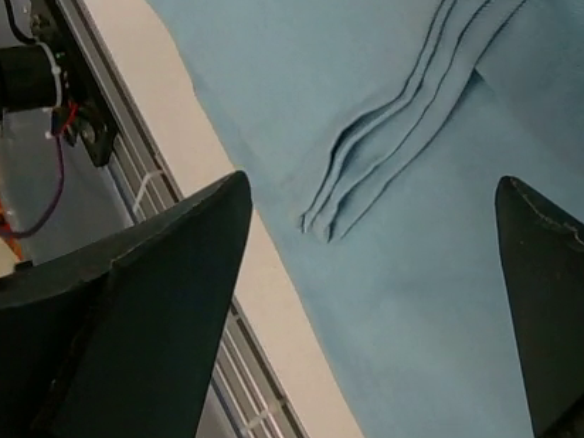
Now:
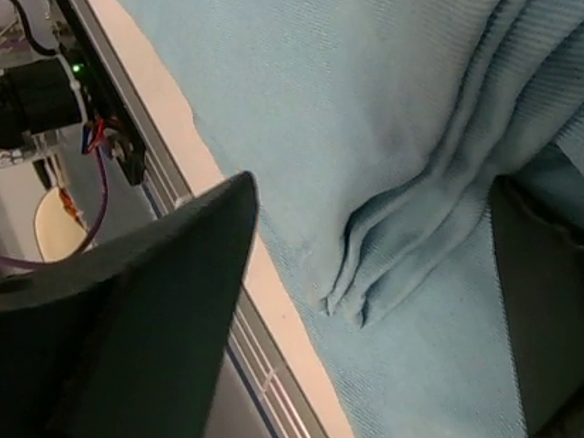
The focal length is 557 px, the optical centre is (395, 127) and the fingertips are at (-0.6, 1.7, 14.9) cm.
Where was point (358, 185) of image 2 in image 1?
[343, 118]
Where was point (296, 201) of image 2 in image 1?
[285, 145]
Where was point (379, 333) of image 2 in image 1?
[341, 243]
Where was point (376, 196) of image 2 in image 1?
[360, 118]
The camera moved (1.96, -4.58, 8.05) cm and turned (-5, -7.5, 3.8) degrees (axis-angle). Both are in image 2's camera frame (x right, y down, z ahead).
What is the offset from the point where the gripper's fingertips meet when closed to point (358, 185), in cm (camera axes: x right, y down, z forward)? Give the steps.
Match in image 1: (343, 118)
Lens distortion: small
With the camera's turn undone = (343, 118) rotated by (5, 7.5, -3.8) degrees = (414, 70)
Parallax in y = 70 - 185 = -115 px
Pixels from centre = 70 - 127 = -57 px
Depth = (focal length · move down - pixels from centre · move ahead) / parallax = (557 · (-4.58) - (-57) · 8.05) / (-115) = (-2551.06 - (-458.85)) / (-115) = -2092.21 / (-115) = 18.2 cm
Right of the camera = (x - centre x) · depth / focal length = (358 - 395) · 18.2 / 557 = -1.2 cm
Down from the camera = (y - centre y) · depth / focal length = (185 - 127) · 18.2 / 557 = 1.9 cm
From the fingertips = (right, down, depth) - fingertips = (-1.2, 1.9, 18.2) - (-0.6, 1.7, 14.9) = (-0.6, 0.2, 3.3) cm
Between the fingers? no
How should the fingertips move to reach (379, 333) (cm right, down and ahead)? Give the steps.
Match in image 1: (341, 243)
Lens distortion: small
With the camera's turn undone = (341, 243) rotated by (5, 7.5, -3.8) degrees = (420, 194)
Parallax in y = 194 - 333 = -139 px
Pixels from centre = 194 - 127 = 67 px
Depth = (focal length · move down - pixels from centre · move ahead) / parallax = (557 · (-4.58) - 67 · 8.05) / (-139) = (-2551.06 - 539.35) / (-139) = -3090.41 / (-139) = 22.2 cm
Right of the camera = (x - centre x) · depth / focal length = (379 - 395) · 22.2 / 557 = -0.6 cm
Down from the camera = (y - centre y) · depth / focal length = (333 - 127) · 22.2 / 557 = 8.2 cm
From the fingertips = (right, down, depth) - fingertips = (-0.6, 8.2, 22.2) - (-0.6, 1.7, 14.9) = (0.0, 6.5, 7.3) cm
Between the fingers? no
